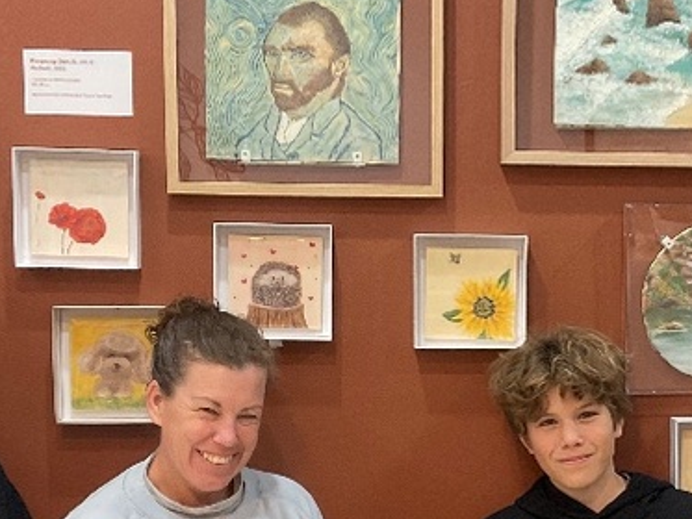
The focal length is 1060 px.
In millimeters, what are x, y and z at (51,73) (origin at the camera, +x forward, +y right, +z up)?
(2575, -649, 412)

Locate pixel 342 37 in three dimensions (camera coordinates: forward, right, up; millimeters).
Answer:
(2511, 0, 503)

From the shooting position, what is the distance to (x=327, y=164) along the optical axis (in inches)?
98.8

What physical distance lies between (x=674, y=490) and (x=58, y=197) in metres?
1.53

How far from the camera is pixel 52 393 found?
256 centimetres

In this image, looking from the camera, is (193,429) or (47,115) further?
(47,115)

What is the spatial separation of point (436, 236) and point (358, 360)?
34 cm

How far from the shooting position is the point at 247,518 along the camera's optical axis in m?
2.10

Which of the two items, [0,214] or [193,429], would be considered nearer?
[193,429]

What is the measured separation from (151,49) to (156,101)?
12 cm

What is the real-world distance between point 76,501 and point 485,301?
1.05 m

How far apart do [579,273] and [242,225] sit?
79 centimetres

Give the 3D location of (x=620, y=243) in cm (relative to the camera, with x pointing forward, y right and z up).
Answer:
(247, 65, 4)

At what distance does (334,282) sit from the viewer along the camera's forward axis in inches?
99.1

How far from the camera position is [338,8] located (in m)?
2.51

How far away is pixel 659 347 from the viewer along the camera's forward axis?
2442 mm

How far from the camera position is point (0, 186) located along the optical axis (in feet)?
8.51

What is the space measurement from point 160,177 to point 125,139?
0.11m

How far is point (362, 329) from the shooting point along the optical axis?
251 cm

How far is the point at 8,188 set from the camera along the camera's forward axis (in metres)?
2.59

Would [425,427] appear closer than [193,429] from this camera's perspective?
No
